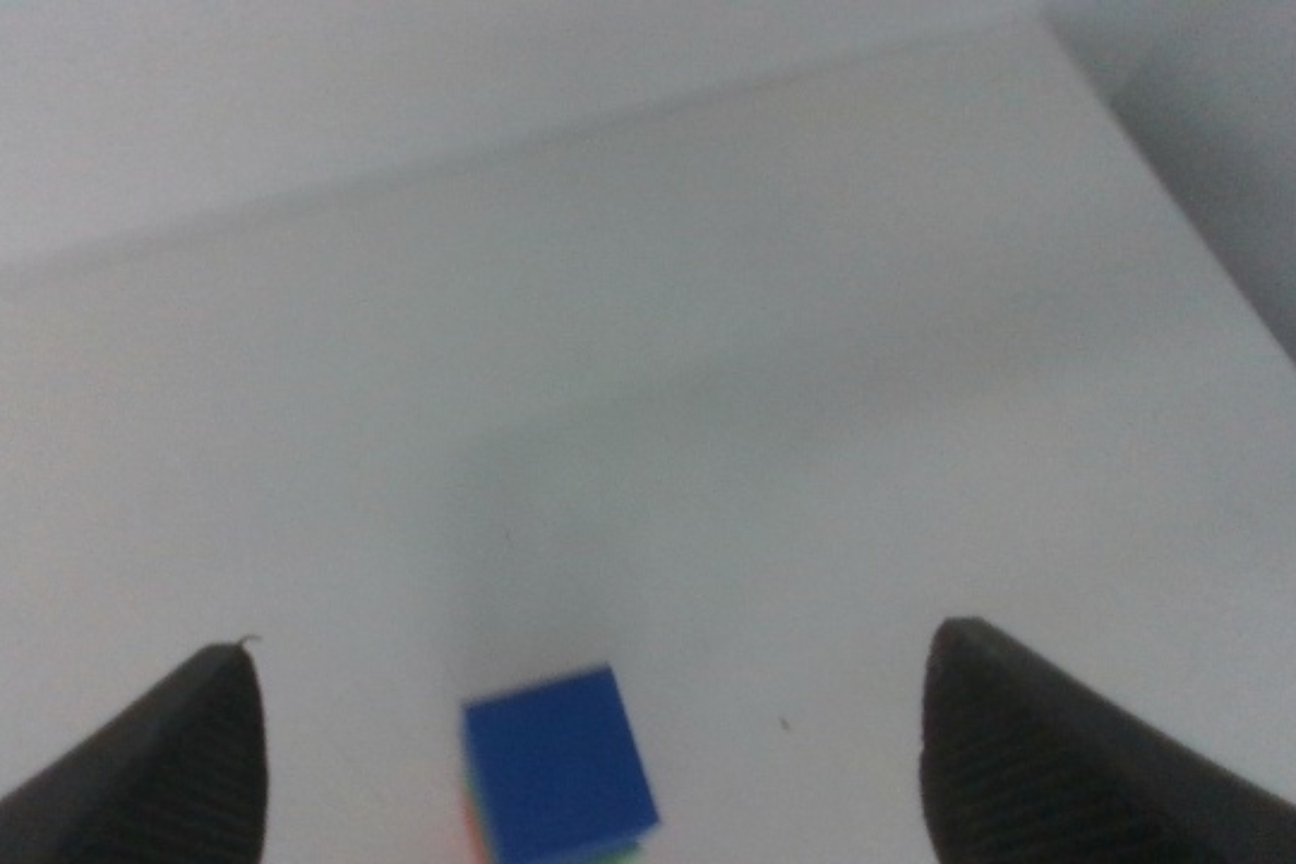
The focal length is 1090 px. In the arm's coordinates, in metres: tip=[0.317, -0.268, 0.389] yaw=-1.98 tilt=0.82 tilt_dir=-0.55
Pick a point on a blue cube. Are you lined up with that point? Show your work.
Blue cube: at (555, 771)
Where the gripper would land if it went straight down: below the image
Error right in the image ~ 0.022 m
Error up in the image ~ 0.025 m
Image right, in the arm's axes = (cos(yaw), sin(yaw)) = (cos(-1.98), sin(-1.98)) = (-0.398, -0.917)
Image up, in the arm's axes = (-sin(yaw), cos(yaw)) = (0.917, -0.398)
Move = error right * image right + error up * image up = 0.022 * (-0.398, -0.917) + 0.025 * (0.917, -0.398) = (0.014, -0.030) m
Goal = tip + move = (0.317, -0.268) + (0.014, -0.030) = (0.331, -0.298) m
Distance to move = sqrt(0.014**2 + (-0.030)**2) = 0.033 m
Lined up (within 0.02 m)? 0.033 >= 0.02, so no
